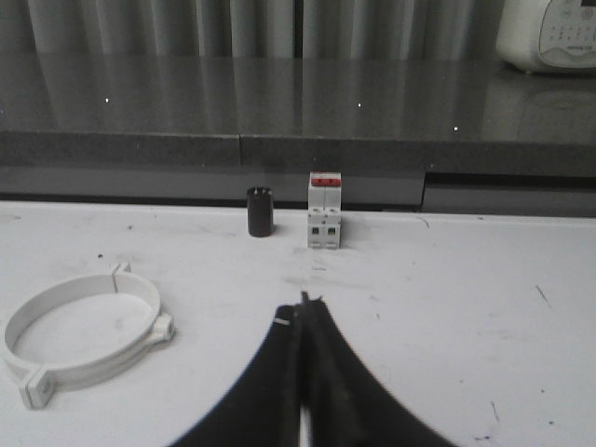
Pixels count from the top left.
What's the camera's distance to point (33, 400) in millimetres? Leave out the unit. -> 315
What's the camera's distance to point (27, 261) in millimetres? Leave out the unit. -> 483
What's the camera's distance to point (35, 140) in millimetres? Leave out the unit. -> 565
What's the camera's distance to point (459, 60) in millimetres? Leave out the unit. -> 1059
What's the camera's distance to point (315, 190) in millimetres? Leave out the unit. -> 487
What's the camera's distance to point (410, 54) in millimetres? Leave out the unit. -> 1099
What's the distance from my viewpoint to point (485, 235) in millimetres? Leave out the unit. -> 531
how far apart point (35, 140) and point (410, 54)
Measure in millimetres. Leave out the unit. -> 847
